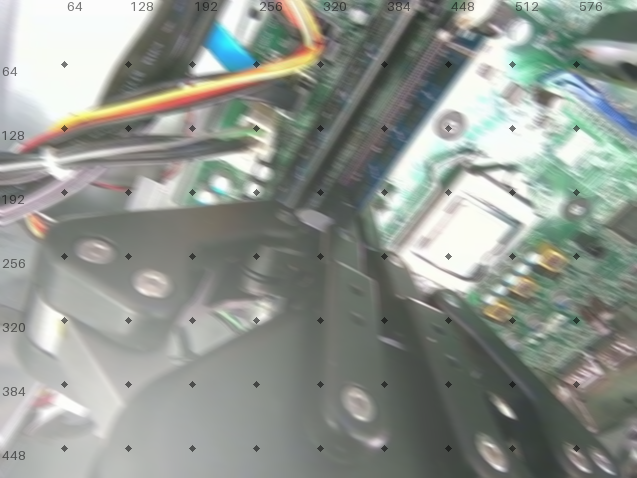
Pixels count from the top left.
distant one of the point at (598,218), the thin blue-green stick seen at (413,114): the point at (598,218)
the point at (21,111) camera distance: 17 centimetres
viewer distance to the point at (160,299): 7 centimetres
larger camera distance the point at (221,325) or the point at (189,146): the point at (221,325)
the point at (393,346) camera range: 9 centimetres
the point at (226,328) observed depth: 22 centimetres
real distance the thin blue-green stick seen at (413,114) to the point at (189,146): 8 centimetres
